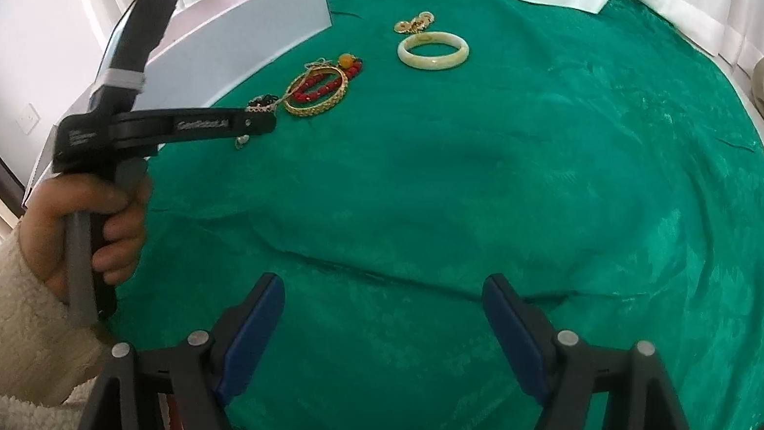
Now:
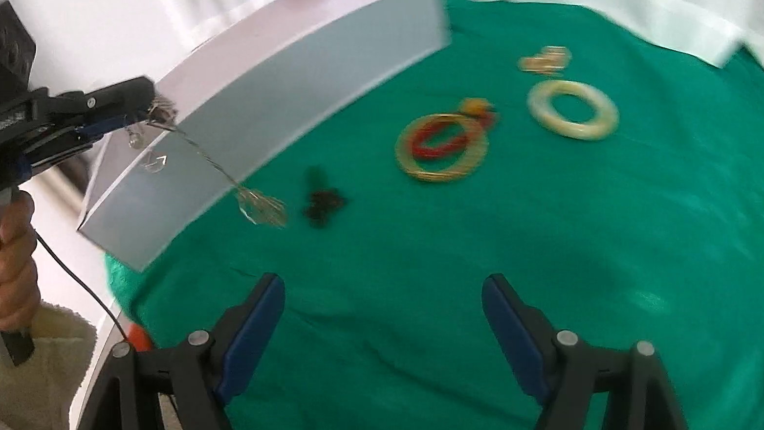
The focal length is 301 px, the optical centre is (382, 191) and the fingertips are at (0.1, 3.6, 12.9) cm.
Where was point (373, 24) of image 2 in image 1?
[265, 11]
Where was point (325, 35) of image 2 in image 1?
[220, 26]
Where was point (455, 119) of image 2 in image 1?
[329, 70]
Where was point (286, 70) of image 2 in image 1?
[189, 57]
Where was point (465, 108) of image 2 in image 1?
[338, 63]
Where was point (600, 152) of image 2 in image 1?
[458, 76]
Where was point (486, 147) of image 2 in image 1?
[346, 85]
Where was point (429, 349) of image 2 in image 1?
[301, 228]
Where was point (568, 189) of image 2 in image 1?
[425, 102]
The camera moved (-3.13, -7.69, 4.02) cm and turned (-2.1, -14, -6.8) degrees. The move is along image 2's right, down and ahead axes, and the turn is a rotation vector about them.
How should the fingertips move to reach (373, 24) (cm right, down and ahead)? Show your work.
Same point in image 1: (265, 11)
Lens distortion: too large to triangulate
Depth ≈ 28.4 cm
Right of the camera ≈ -0.9 cm
Down from the camera ≈ -17.8 cm
Offset = (right, down, depth) − fingertips = (-0.9, -17.8, 28.4) − (0.1, 3.6, 12.9) = (-1.0, -21.4, 15.5) cm
Would the fingertips close on that exact spot? no
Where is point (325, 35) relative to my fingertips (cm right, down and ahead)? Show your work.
Same point in image 1: (220, 26)
Lens distortion: too large to triangulate
Depth ≈ 26.1 cm
Right of the camera ≈ -5.5 cm
Down from the camera ≈ -15.2 cm
Offset = (right, down, depth) − fingertips = (-5.5, -15.2, 26.1) − (0.1, 3.6, 12.9) = (-5.6, -18.8, 13.2) cm
Would the fingertips close on that exact spot? no
